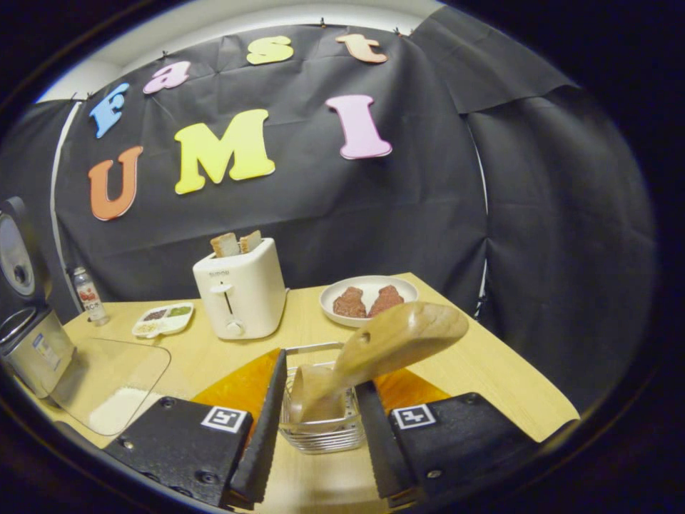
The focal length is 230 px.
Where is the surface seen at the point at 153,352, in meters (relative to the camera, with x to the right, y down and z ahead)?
(-0.352, 0.208, 0.285)

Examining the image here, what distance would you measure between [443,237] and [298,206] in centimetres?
50.0

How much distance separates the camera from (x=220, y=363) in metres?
0.287

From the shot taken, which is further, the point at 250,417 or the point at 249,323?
the point at 249,323

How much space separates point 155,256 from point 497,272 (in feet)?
4.111

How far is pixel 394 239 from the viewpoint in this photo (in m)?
0.727

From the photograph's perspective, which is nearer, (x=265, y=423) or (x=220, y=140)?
(x=265, y=423)

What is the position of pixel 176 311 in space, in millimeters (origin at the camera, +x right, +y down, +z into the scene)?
(-413, 157, 450)

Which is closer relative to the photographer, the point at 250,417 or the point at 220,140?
the point at 250,417

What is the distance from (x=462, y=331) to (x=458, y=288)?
839mm

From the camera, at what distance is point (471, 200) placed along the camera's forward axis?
723mm

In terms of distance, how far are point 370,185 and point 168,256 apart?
72.5 centimetres

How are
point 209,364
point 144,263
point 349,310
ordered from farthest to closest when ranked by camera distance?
1. point 144,263
2. point 349,310
3. point 209,364

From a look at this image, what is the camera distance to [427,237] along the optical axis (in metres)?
0.740

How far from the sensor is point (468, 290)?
809mm

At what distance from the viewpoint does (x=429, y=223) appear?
73.1 centimetres

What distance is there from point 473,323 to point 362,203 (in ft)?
1.650

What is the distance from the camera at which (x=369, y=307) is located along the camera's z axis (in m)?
0.440

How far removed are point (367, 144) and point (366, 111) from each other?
160 mm

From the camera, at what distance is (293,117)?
2.088ft

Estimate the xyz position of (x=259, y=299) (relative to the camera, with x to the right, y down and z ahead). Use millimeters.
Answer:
(-135, 79, 352)

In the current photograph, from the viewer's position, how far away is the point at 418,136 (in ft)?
2.209

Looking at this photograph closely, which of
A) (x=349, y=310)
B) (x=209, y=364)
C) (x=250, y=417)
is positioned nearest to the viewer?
(x=250, y=417)
